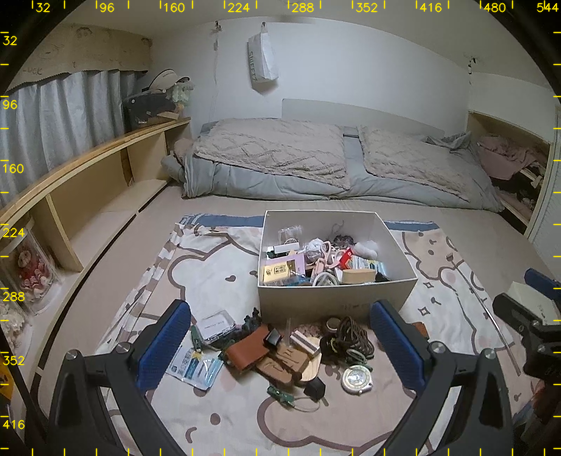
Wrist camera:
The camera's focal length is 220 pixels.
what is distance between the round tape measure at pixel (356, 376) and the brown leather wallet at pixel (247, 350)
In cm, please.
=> 19.0 centimetres
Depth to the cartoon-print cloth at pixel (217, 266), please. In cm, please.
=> 53.3 centimetres
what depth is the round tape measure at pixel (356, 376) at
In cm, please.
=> 29.5 centimetres
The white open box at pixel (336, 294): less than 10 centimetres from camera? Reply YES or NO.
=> NO
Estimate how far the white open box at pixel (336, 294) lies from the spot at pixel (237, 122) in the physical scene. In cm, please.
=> 100.2 centimetres
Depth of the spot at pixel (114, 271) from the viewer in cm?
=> 47.4 centimetres
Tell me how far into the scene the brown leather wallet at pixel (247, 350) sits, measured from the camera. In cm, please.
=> 31.6 centimetres
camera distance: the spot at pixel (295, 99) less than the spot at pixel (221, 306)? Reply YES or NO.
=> NO
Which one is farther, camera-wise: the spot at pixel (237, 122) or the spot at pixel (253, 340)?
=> the spot at pixel (237, 122)
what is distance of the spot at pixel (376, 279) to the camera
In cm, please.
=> 44.1 centimetres
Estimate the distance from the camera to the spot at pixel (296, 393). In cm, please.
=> 28.6 centimetres
